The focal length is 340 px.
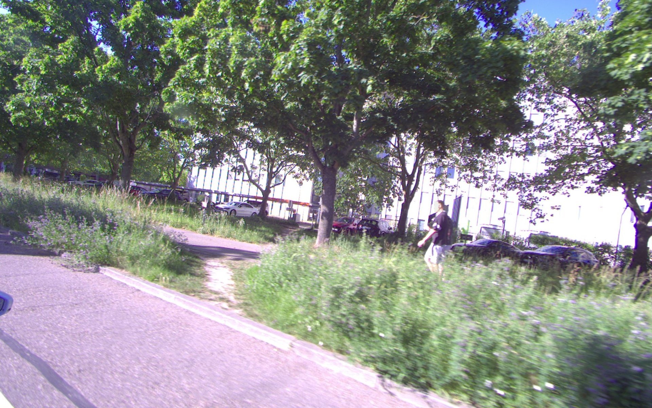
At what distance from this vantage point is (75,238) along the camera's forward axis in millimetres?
5677

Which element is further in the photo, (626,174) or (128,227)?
(626,174)

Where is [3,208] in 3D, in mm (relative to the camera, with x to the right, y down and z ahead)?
(-7822, -97, 8096)

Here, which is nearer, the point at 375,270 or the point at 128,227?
the point at 375,270

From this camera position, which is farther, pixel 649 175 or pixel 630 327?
pixel 649 175

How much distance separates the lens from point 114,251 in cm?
562

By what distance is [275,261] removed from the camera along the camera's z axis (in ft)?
19.1

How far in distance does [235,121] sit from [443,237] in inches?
291

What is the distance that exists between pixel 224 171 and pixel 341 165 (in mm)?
60960

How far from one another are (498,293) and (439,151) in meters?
10.0

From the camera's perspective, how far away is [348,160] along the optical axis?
1215 cm

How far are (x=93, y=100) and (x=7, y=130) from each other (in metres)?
15.3

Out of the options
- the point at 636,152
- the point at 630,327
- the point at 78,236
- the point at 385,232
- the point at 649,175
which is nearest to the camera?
the point at 630,327

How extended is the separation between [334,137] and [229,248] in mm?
4268

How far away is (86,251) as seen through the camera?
5.93 meters

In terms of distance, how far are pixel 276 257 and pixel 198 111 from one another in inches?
233

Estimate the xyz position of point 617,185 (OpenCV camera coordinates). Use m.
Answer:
(8.50, -0.78, 9.81)

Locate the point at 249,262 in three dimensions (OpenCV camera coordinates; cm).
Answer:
(-176, 108, 760)

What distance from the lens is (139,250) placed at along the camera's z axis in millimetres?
5590

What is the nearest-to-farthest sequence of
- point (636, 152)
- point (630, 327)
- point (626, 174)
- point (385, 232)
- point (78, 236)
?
point (630, 327) < point (78, 236) < point (636, 152) < point (626, 174) < point (385, 232)

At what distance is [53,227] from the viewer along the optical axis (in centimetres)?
611

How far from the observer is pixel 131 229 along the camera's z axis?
21.0ft

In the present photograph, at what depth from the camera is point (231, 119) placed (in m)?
10.6
